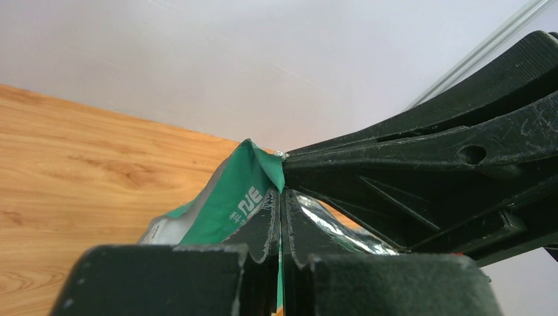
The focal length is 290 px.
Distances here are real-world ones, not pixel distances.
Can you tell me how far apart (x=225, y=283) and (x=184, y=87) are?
0.595 metres

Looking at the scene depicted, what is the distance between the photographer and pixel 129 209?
0.450m

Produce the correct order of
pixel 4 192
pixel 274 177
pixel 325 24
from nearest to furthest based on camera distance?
pixel 274 177 → pixel 4 192 → pixel 325 24

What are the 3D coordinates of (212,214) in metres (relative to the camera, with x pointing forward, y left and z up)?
(0.160, 0.040, -0.031)

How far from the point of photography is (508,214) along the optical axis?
0.370 ft

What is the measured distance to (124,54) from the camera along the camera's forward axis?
47.9cm

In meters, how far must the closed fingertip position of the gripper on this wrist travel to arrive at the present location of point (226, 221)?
0.036

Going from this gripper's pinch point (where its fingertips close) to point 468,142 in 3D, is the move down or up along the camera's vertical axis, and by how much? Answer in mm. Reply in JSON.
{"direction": "up", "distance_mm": 24}

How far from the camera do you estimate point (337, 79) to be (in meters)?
0.699

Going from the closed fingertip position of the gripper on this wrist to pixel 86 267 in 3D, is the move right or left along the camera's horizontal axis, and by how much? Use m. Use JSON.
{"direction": "left", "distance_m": 0.022}

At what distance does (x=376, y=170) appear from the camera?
0.121 m

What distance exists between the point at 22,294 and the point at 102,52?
361 millimetres

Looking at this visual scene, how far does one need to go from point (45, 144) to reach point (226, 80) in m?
0.327

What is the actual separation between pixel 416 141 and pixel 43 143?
52.7cm

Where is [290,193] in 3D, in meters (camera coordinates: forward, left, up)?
(0.131, -0.003, -0.015)

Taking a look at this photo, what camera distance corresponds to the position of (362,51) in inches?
25.79

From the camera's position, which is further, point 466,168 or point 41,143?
point 41,143

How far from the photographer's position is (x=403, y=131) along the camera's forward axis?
12.2cm

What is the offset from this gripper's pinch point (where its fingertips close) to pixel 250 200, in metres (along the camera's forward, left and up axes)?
(0.003, 0.017, -0.004)

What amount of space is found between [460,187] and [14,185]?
0.502 m

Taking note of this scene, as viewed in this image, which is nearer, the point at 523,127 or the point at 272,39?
the point at 523,127

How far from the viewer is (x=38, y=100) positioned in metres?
0.470

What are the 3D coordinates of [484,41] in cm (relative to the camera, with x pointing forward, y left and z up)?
(76.3, -54.5, 32.3)

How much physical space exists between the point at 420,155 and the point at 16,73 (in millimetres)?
598

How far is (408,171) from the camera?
119mm

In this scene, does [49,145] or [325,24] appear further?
[325,24]

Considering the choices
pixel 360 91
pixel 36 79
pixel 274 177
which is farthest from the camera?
pixel 360 91
